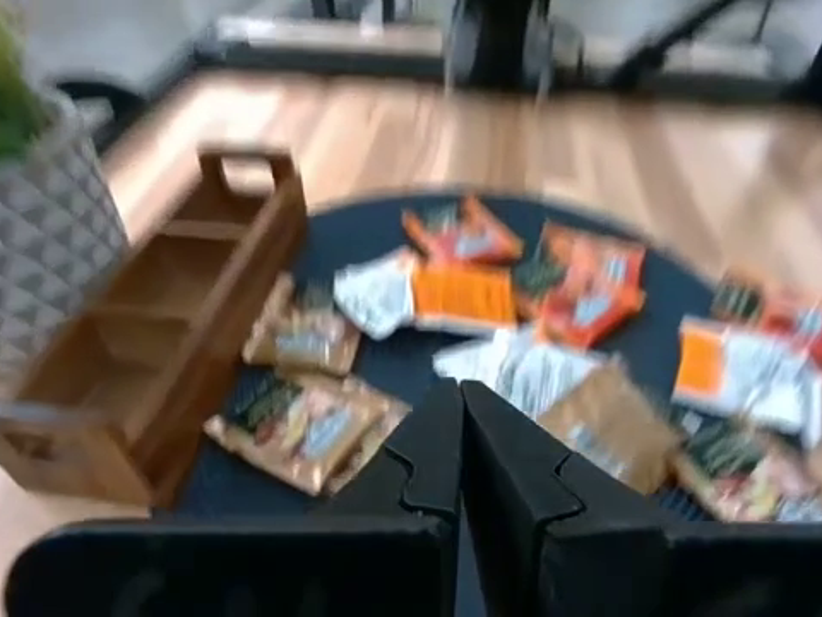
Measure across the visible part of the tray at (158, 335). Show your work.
Physical size ≈ 24.6 cm
Edges: (36, 489), (302, 199)
Apparent size = √((302 − 36)² + (489 − 199)²) = 394 px
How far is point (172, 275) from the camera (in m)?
0.34
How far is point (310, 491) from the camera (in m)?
0.27
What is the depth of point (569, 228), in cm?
42.8
